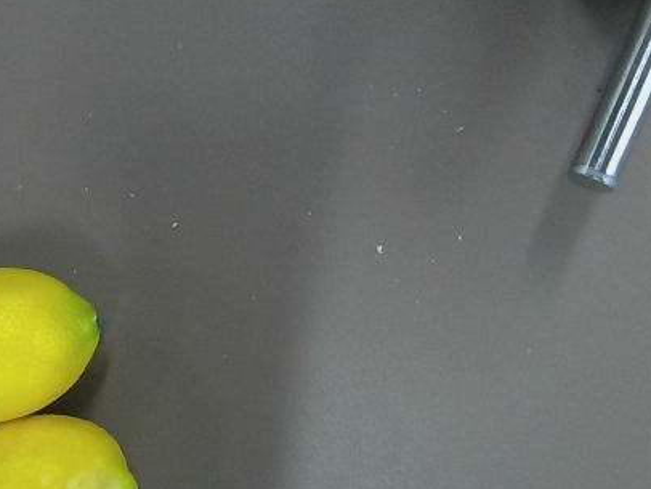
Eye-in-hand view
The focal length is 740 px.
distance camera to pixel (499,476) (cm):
34
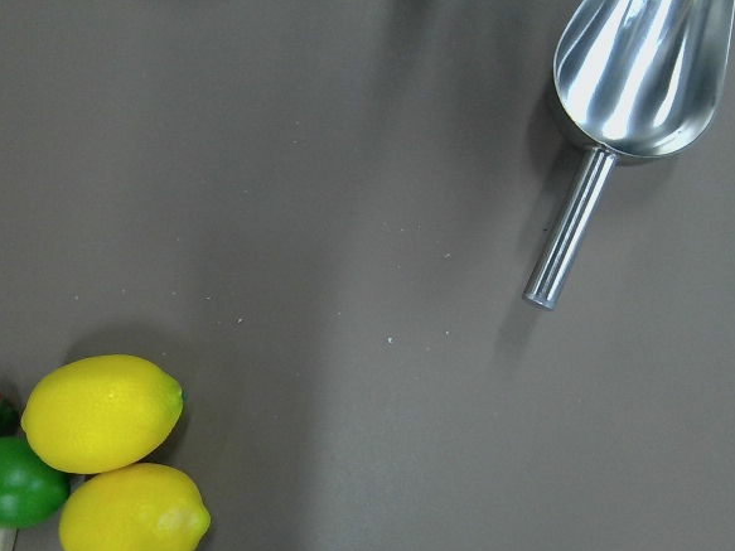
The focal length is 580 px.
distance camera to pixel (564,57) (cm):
33
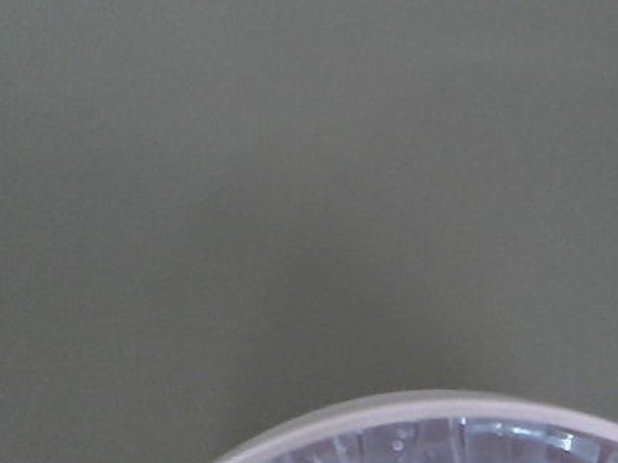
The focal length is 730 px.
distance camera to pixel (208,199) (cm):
24
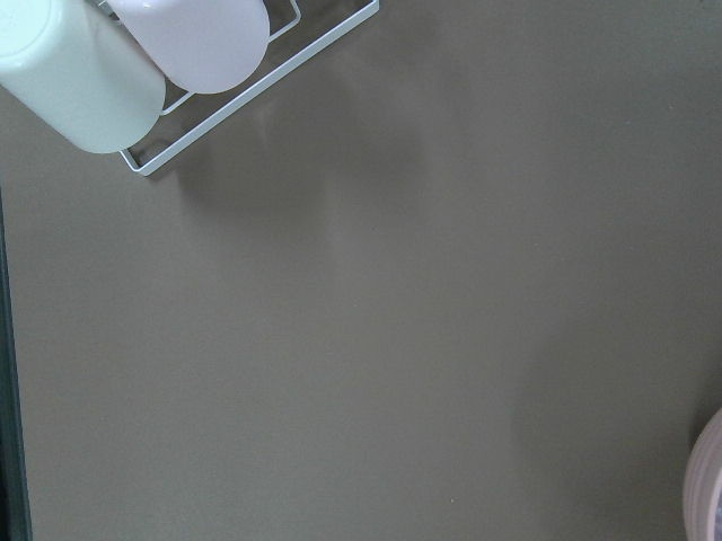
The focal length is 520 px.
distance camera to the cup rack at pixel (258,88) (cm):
40
